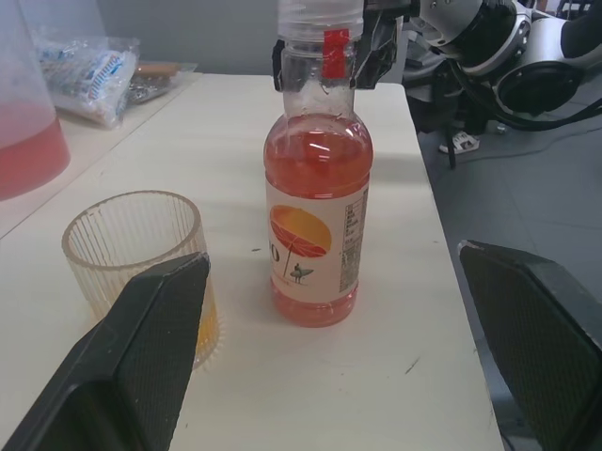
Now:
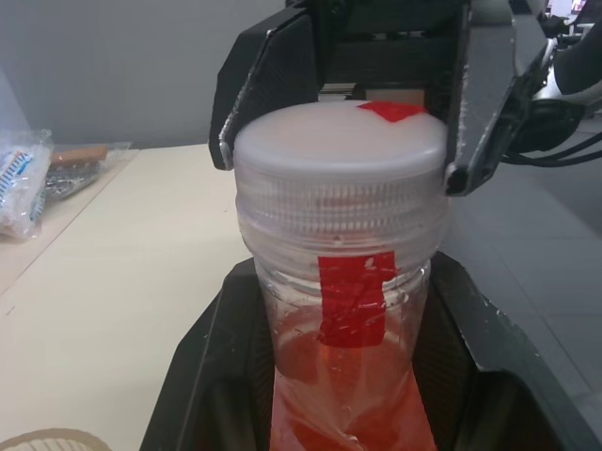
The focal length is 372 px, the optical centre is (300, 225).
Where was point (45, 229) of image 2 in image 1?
[125, 124]
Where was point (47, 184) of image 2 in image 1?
[130, 88]
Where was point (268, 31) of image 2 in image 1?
out of view
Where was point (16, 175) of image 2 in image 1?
[110, 74]
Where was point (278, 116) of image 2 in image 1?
out of view
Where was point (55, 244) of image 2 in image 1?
[133, 134]
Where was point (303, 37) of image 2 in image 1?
out of view
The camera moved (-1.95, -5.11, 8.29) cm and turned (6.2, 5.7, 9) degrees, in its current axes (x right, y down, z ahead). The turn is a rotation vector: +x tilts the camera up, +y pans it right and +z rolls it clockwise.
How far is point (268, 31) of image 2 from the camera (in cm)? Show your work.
Match in image 1: out of view, so can't triangulate
Depth by eye ≈ 8.1 cm
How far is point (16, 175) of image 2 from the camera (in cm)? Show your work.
Match in image 1: (110, 74)
Lens distortion: small
Corrected for the turn = (110, 74) rotated by (-6.2, -5.7, -9) degrees = (49, 146)
Shift in x = 49 - 16 = 33 px
Pixels from centre = 49 - 300 = -251 px
Depth = (focal length · move right - pixels from centre · move ahead) / shift = (372 · (-1.95) - (-251) · 8.29) / 33 = (-725.4 - (-2080.79)) / 33 = 1355.39 / 33 = 41.1 cm
